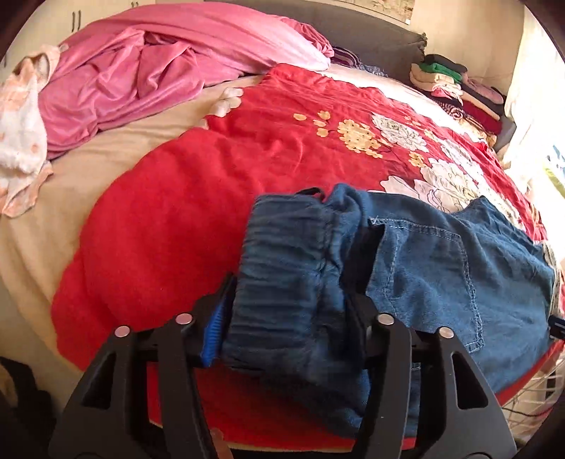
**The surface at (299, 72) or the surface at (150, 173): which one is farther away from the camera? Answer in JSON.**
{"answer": "surface at (299, 72)"}

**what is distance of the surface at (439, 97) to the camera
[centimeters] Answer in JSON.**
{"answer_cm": 115.3}

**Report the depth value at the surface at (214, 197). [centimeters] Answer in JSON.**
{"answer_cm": 15.4}

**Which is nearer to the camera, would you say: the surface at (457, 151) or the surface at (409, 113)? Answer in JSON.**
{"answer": "surface at (457, 151)"}

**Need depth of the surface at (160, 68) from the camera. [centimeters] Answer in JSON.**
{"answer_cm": 29.6}

